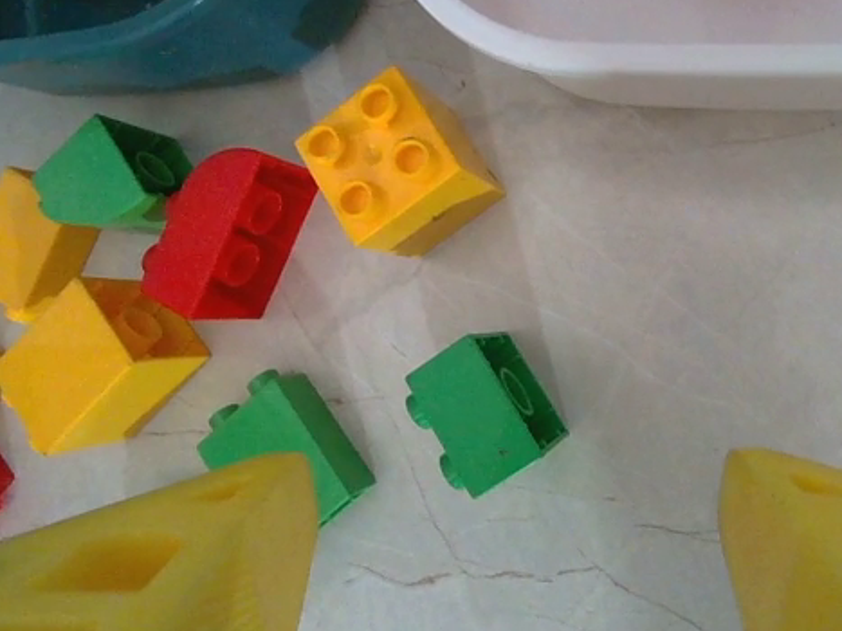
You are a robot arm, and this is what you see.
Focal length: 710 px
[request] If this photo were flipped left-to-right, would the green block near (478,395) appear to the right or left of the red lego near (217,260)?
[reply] left
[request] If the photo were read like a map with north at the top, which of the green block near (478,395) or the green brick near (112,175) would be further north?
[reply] the green brick
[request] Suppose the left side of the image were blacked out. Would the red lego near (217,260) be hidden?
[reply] yes
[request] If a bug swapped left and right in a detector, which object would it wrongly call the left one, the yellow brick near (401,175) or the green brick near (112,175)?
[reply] the yellow brick
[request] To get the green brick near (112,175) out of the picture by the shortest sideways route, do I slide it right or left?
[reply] left
